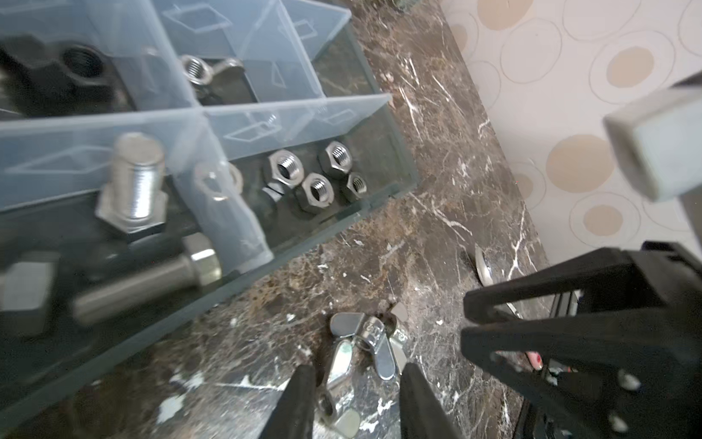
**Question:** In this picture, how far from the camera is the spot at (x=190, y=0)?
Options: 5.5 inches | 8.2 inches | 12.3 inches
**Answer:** 5.5 inches

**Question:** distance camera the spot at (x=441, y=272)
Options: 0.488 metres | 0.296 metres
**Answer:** 0.296 metres

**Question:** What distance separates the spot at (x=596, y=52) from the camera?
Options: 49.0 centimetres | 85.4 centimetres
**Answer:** 49.0 centimetres

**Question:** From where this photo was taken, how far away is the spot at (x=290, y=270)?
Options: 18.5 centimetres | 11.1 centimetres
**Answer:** 18.5 centimetres

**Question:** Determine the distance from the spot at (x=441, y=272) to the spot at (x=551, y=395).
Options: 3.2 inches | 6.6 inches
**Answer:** 6.6 inches

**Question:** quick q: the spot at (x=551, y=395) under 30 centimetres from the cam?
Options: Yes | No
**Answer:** Yes

